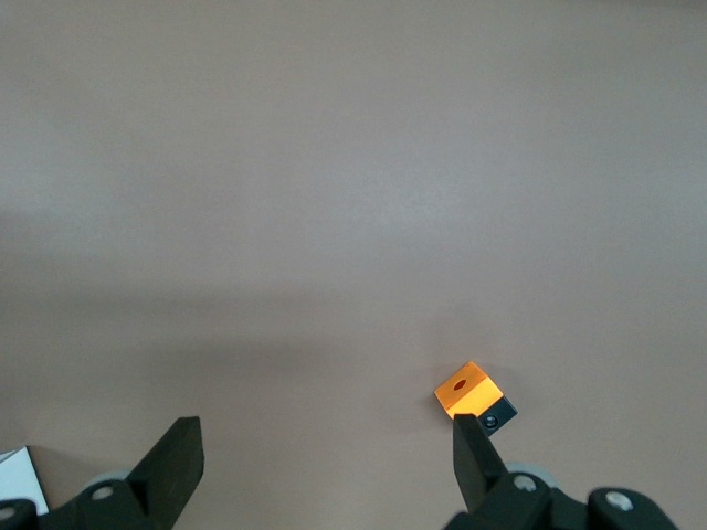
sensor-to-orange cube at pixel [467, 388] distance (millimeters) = 563
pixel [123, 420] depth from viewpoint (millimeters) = 613
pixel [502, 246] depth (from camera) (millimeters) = 610
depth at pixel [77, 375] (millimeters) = 606
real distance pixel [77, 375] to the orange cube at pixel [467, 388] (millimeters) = 547
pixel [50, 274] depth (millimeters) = 594
